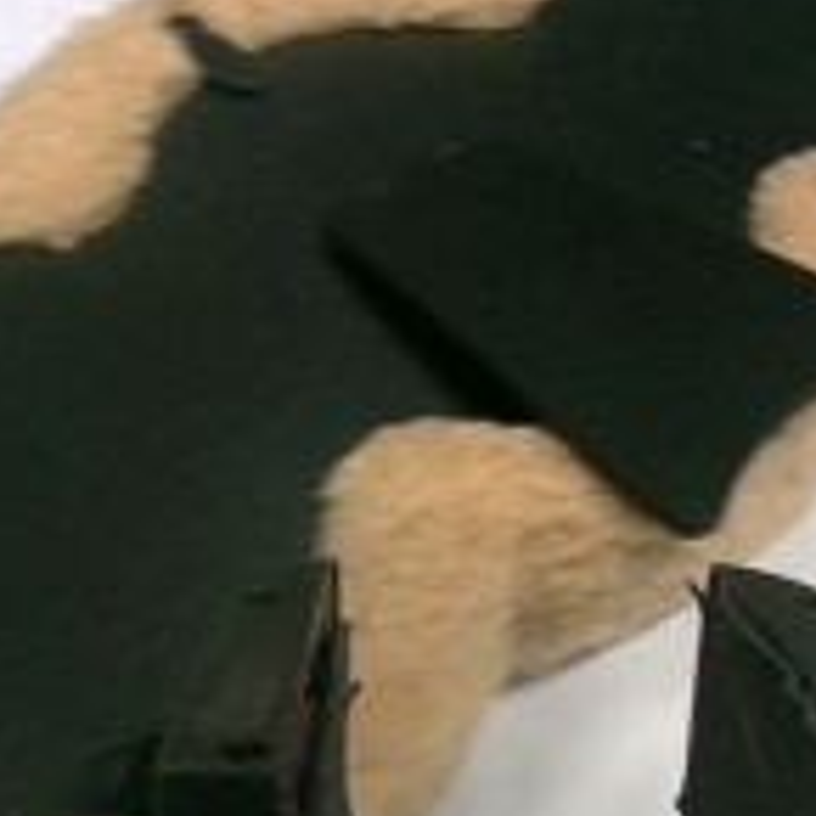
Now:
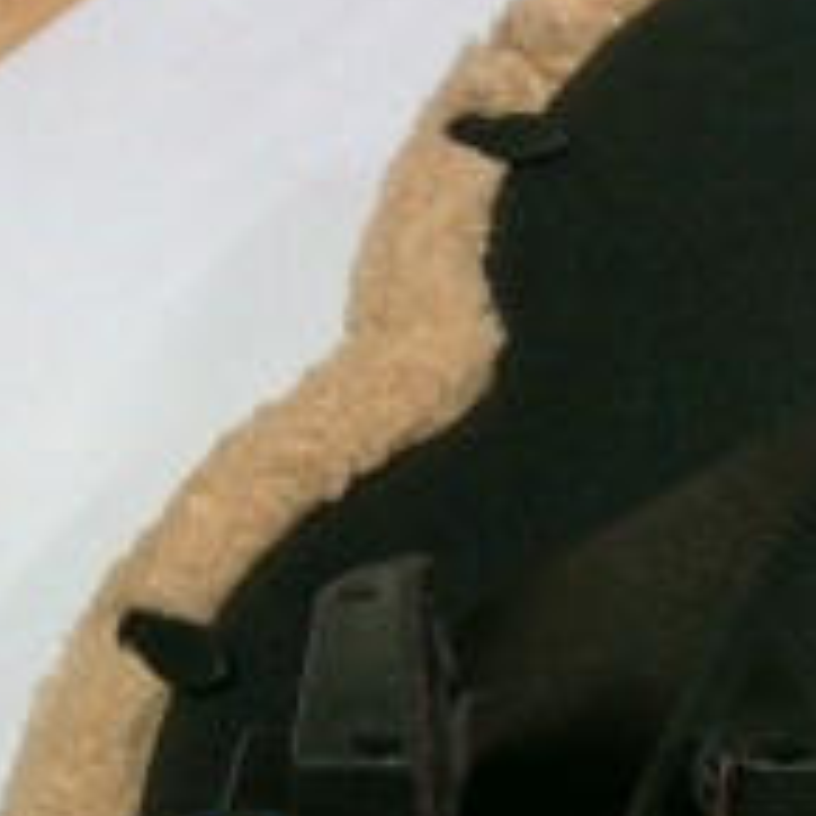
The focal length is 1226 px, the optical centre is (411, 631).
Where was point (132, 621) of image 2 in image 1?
moved
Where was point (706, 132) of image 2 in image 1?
out of view
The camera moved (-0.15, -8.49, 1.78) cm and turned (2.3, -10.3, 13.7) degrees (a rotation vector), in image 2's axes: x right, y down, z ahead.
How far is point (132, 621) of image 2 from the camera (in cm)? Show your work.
In image 1: it moved, so can't triangulate
Depth by eye ≈ 15.8 cm
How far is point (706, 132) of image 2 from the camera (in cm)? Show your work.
In image 1: out of view, so can't triangulate
Depth by eye ≈ 16.4 cm
